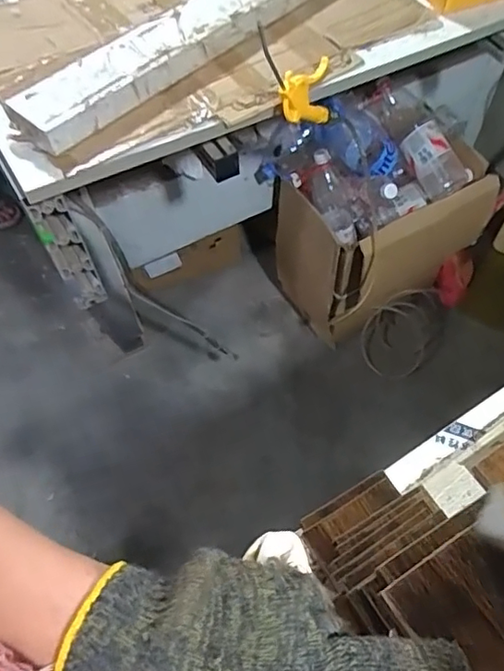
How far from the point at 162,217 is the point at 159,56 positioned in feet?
1.83

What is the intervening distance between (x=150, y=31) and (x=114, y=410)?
1.01m

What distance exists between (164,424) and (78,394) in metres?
0.28

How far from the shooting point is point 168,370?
1605mm

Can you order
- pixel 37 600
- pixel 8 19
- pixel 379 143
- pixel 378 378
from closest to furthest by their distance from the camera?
pixel 37 600
pixel 8 19
pixel 379 143
pixel 378 378

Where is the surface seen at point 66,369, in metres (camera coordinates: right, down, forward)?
(-0.539, 0.108, 1.627)

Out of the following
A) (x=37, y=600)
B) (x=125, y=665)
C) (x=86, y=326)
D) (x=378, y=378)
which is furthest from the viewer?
(x=86, y=326)

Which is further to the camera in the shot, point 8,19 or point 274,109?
point 8,19

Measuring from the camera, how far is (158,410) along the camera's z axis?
153.5 centimetres

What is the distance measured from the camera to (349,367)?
5.164 feet

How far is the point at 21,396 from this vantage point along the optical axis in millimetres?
1609

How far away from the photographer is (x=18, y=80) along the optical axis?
2.829 feet

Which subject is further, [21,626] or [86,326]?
[86,326]

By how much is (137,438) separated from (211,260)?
611mm

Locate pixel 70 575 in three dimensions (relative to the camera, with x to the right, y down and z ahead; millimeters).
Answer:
(-83, 112, 246)

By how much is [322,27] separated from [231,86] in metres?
0.25

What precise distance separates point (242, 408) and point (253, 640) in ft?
4.23

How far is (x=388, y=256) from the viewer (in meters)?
1.25

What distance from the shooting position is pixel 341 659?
0.21 meters

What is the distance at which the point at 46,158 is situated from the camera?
75.1 centimetres

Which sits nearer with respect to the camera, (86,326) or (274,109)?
(274,109)

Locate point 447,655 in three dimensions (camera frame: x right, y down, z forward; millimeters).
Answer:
(91, 150, 230)

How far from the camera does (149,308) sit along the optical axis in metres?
1.66
